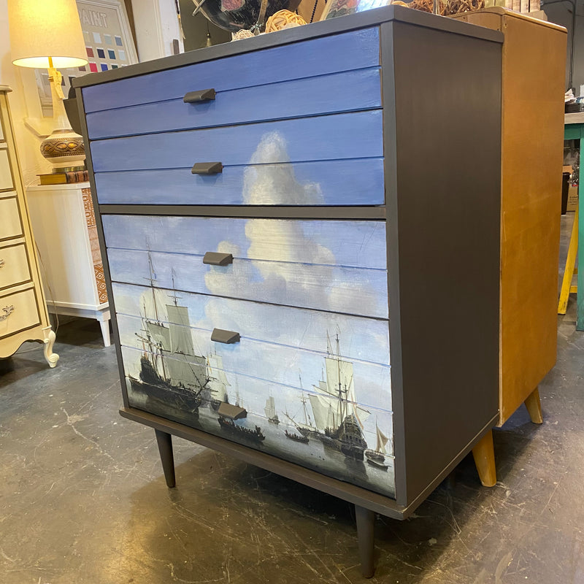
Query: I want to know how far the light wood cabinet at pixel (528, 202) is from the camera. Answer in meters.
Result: 2.188 meters
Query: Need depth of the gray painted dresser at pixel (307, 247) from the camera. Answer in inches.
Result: 71.6 inches
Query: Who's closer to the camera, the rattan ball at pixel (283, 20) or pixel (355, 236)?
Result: pixel (355, 236)
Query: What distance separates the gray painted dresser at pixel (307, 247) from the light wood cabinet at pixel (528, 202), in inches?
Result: 26.5 inches
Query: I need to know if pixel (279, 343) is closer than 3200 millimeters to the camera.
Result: yes
